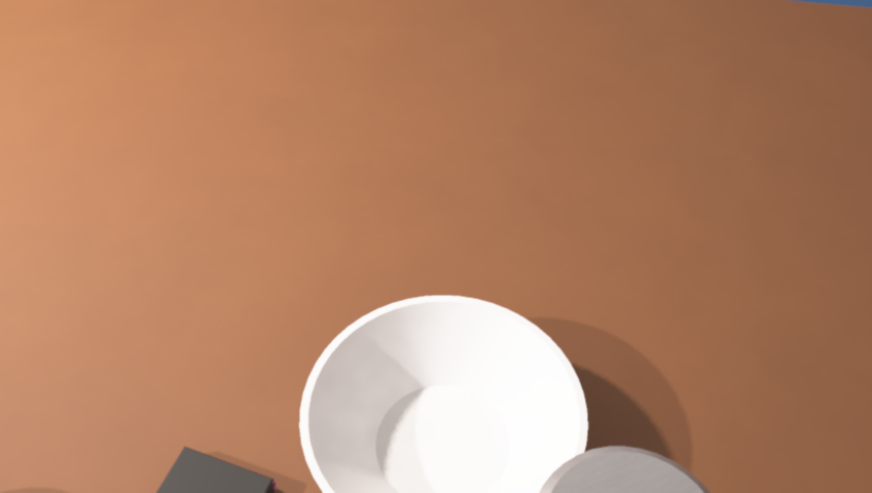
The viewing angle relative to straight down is 40°.
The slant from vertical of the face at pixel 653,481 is 90°.
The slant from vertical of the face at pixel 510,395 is 43°.
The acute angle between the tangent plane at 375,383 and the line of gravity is 43°.
